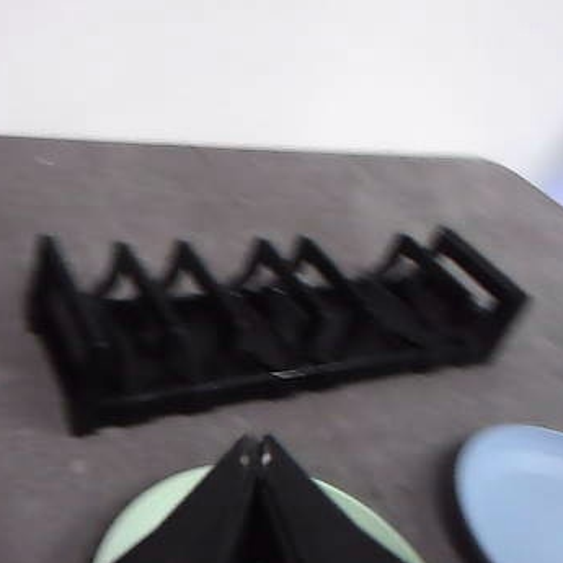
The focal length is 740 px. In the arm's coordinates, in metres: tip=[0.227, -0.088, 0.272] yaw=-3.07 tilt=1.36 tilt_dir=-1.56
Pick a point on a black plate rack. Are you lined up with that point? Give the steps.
Black plate rack: at (172, 346)
Spot straight below the gripper: below the picture
Error right in the picture: about -0.002 m
Error up in the picture: about 0.289 m
Picture right, in the arm's axes = (cos(yaw), sin(yaw)) = (cos(-3.07), sin(-3.07)) = (-0.997, -0.072)
Picture up, in the arm's axes = (-sin(yaw), cos(yaw)) = (0.072, -0.997)
Move = error right * picture right + error up * picture up = -0.002 * (-0.997, -0.072) + 0.289 * (0.072, -0.997) = (0.023, -0.288) m
New position = tip + move = (0.227, -0.088) + (0.023, -0.288) = (0.250, -0.376) m
Distance to move = sqrt(0.023^2 + (-0.288)^2) = 0.289 m
Lined up (within 0.02 m)? 0.289 >= 0.02, so no
